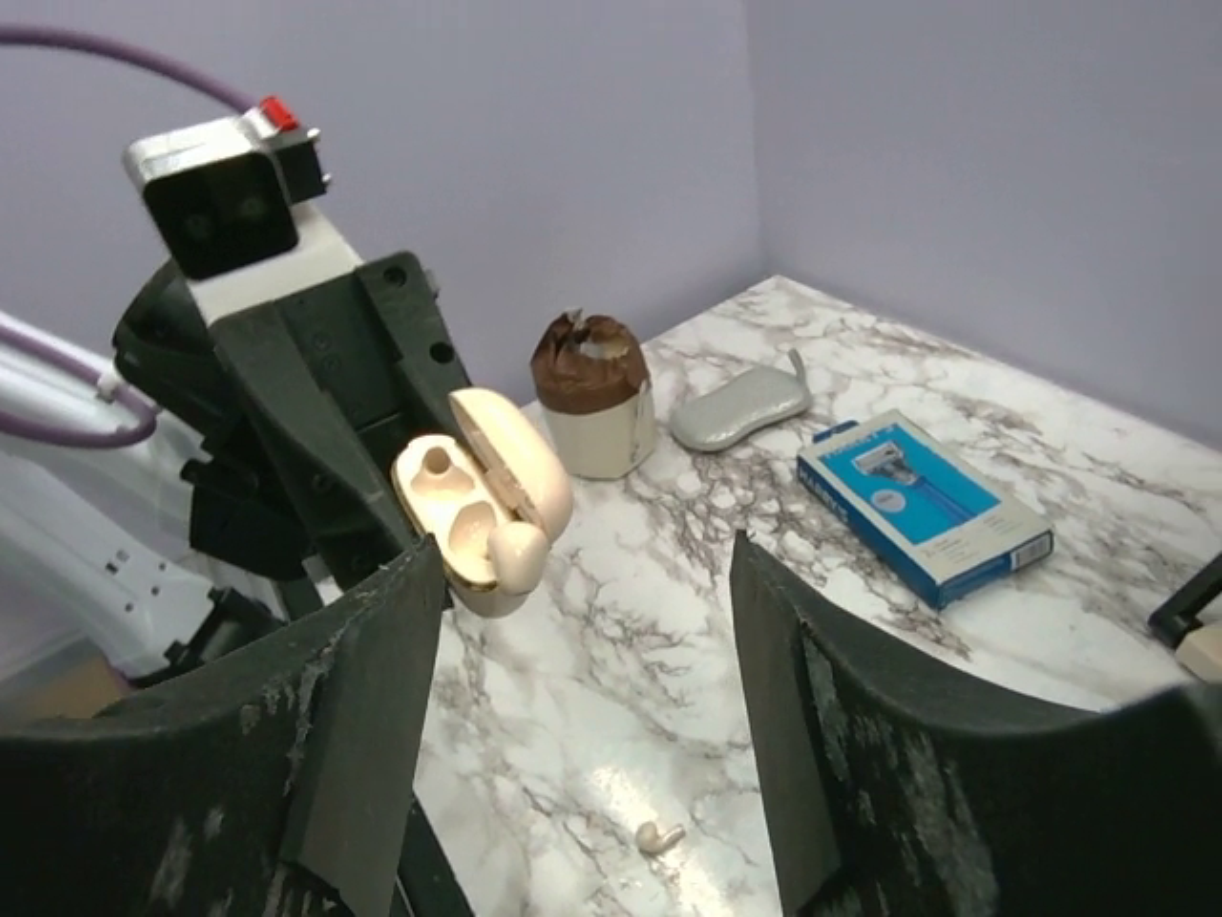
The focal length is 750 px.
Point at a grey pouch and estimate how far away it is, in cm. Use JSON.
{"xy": [766, 396], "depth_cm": 79.5}
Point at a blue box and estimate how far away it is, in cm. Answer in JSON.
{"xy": [944, 526], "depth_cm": 60.5}
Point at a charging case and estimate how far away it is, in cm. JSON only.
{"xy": [493, 505], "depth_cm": 19.6}
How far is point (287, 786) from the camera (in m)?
0.073
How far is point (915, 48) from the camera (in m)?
0.719
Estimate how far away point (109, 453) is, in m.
0.357
